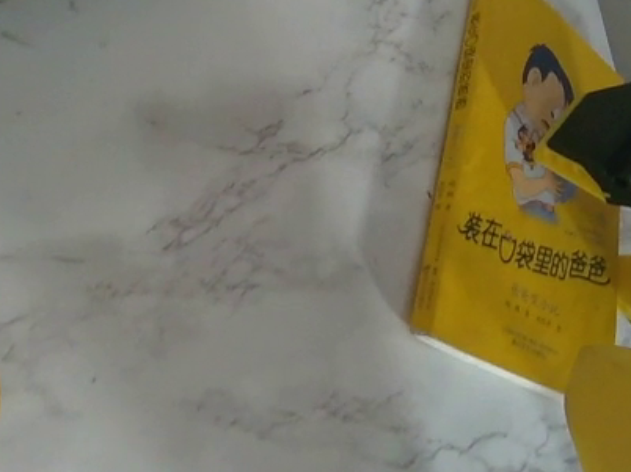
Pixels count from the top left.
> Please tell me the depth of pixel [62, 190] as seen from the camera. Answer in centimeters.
About 18.6 cm from the camera.
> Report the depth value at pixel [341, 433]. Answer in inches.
Its depth is about 10.0 in.
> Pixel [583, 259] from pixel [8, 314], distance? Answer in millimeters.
roughly 291 mm
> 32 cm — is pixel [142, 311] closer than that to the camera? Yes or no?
Yes.
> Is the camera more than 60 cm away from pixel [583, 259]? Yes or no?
No.
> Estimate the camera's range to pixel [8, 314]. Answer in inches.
Pixel [8, 314] sits about 6.9 in away.
